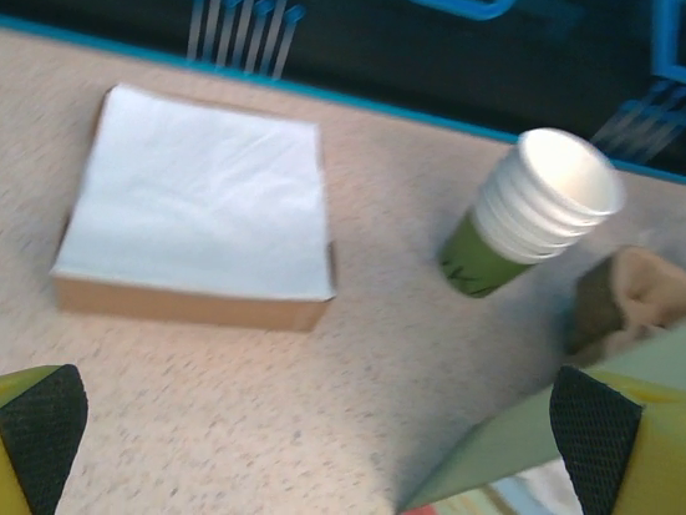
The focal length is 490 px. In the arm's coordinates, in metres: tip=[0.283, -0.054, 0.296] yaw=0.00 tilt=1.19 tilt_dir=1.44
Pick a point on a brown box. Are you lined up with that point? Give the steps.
Brown box: at (202, 210)
Spot straight below the gripper: below the image
Offset right in the image ~ -0.027 m
Offset up in the image ~ 0.222 m
Image right, in the arm's axes = (cos(yaw), sin(yaw)) = (cos(0.00), sin(0.00)) = (1.000, 0.000)
Image up, in the arm's axes = (-sin(yaw), cos(yaw)) = (0.000, 1.000)
Move = offset right * image right + offset up * image up = -0.027 * (1.000, 0.000) + 0.222 * (0.000, 1.000) = (-0.027, 0.222) m
Target = tip + move = (0.283, -0.054) + (-0.027, 0.222) = (0.256, 0.168) m
Length of the move = sqrt((-0.027)**2 + 0.222**2) = 0.224 m
Lined up (within 0.02 m)? 0.224 >= 0.02, so no
